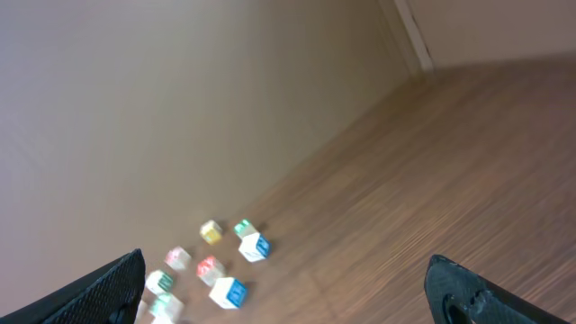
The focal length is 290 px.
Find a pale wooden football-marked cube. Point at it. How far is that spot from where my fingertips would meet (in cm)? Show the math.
Where the fingertips would meet: at (284, 268), depth ≈ 9.5 cm
Pale wooden football-marked cube: at (229, 292), depth ≈ 39.5 cm
Forward = object depth − fingertip depth = 39.5 − 9.5 = 30.0 cm
Right of the fingertips ≈ -7.6 cm
Down from the fingertips ≈ 14.3 cm
Straight-line distance = √(forward² + right² + down²) = √(30.0² + (-7.6)² + 14.3²) = 34.1 cm
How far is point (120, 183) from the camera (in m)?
0.567
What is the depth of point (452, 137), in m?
0.422
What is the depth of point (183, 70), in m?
0.552
